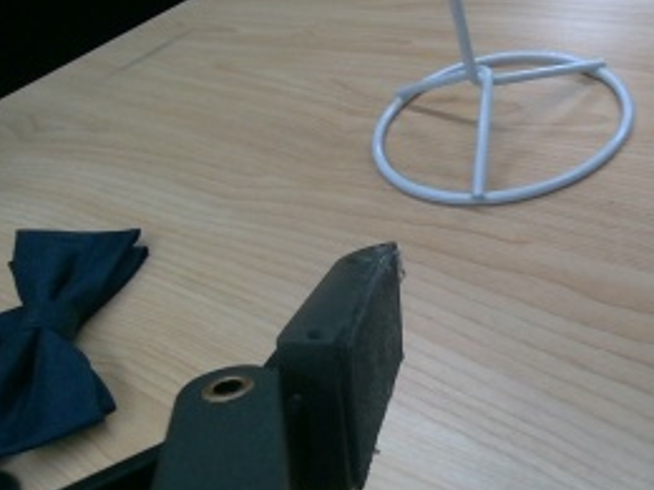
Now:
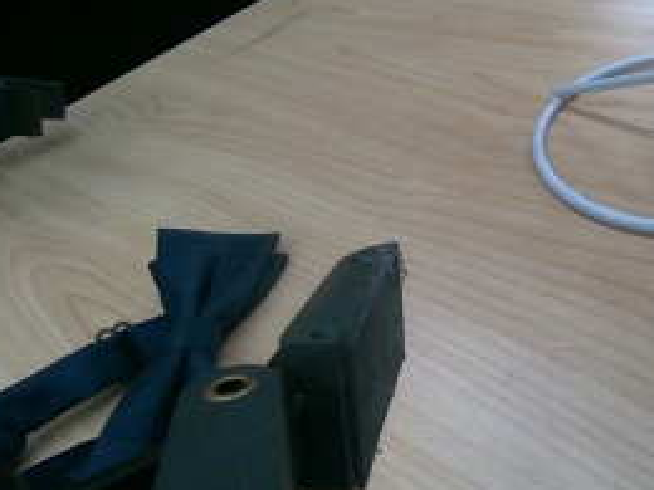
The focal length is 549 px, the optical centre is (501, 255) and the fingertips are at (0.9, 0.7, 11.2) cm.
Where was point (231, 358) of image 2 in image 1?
[89, 338]
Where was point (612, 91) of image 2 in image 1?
[443, 89]
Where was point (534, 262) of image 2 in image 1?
[361, 236]
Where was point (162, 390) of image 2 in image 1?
[9, 364]
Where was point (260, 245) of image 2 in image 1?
[119, 240]
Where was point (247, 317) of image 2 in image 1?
[107, 303]
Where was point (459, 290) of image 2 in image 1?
[295, 264]
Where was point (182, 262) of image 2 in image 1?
[39, 259]
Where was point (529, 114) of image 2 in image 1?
[376, 113]
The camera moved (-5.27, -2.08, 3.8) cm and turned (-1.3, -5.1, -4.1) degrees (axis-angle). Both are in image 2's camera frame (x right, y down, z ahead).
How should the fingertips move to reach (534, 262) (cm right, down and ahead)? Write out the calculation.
In image 1: (361, 236)
Lens distortion: small
Corrected for the turn = (361, 236) rotated by (1.3, 5.1, 4.1) degrees = (414, 216)
Shift in x = 414 - 534 = -120 px
Pixels from centre = 414 - 501 = -87 px
Depth = (focal length · move right - pixels from centre · move ahead) / shift = (549 · (-5.27) - (-87) · 3.8) / (-120) = (-2893.23 - (-330.6)) / (-120) = -2562.63 / (-120) = 21.4 cm
Right of the camera = (x - centre x) · depth / focal length = (534 - 501) · 21.4 / 549 = 1.3 cm
Down from the camera = (y - centre y) · depth / focal length = (262 - 255) · 21.4 / 549 = 0.3 cm
From the fingertips = (right, down, depth) - fingertips = (1.3, 0.3, 21.4) - (0.9, 0.7, 11.2) = (0.4, -0.4, 10.2) cm
Is that point where the fingertips would close? no
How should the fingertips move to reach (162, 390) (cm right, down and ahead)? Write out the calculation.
In image 1: (9, 364)
Lens distortion: small
Corrected for the turn = (9, 364) rotated by (1.3, 5.1, 4.1) degrees = (87, 313)
Shift in y = 313 - 390 = -77 px
Pixels from centre = 313 - 255 = 58 px
Depth = (focal length · move down - pixels from centre · move ahead) / shift = (549 · (-2.08) - 58 · 3.8) / (-77) = (-1141.92 - 220.4) / (-77) = -1362.32 / (-77) = 17.7 cm
Right of the camera ≈ -11.1 cm
Down from the camera ≈ 4.4 cm
From the fingertips = (right, down, depth) - fingertips = (-11.1, 4.4, 17.7) - (0.9, 0.7, 11.2) = (-12.0, 3.7, 6.5) cm
Is that point where the fingertips would close? no
